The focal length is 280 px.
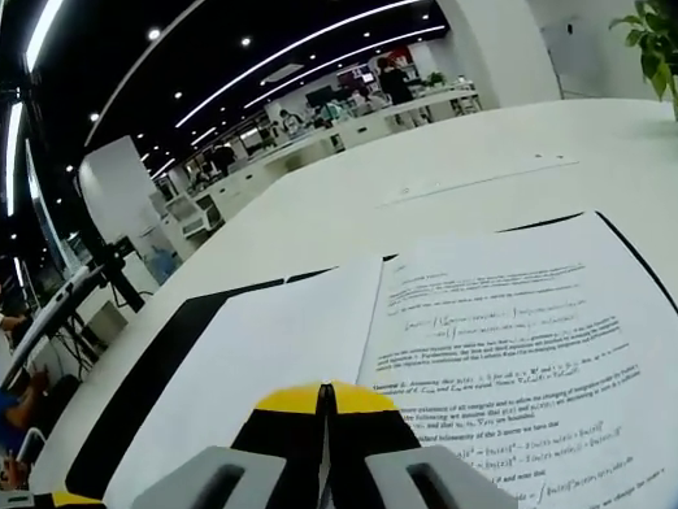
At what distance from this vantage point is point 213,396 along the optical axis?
161 millimetres

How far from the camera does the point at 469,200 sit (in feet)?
0.857

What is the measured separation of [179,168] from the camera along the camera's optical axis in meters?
5.058

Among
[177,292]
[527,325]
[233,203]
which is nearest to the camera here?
[527,325]

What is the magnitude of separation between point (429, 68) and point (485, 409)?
275.70 inches

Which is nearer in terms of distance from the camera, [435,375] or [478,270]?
[435,375]

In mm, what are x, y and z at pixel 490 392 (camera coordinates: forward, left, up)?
(93, -66, -57)

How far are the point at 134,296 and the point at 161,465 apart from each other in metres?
0.490

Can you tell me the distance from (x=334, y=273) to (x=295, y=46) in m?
5.244

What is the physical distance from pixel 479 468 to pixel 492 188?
0.894ft

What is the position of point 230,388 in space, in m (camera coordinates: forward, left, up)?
(0.161, 0.074, -0.092)

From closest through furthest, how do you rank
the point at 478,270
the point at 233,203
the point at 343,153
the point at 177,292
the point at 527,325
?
the point at 527,325 → the point at 478,270 → the point at 177,292 → the point at 343,153 → the point at 233,203

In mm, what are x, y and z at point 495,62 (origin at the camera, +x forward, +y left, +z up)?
(1651, -1379, 1663)

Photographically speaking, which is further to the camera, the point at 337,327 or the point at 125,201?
the point at 125,201

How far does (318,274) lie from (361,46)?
6698mm

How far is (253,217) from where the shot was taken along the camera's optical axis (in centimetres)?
59.5

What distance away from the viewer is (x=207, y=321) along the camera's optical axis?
268 mm

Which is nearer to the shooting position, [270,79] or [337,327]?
[337,327]

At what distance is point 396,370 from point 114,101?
453.3 centimetres

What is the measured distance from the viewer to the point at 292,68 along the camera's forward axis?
502.2cm

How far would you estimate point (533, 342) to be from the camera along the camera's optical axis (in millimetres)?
102

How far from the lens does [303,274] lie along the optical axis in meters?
0.270

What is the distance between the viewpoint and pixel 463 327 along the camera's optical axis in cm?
13.0
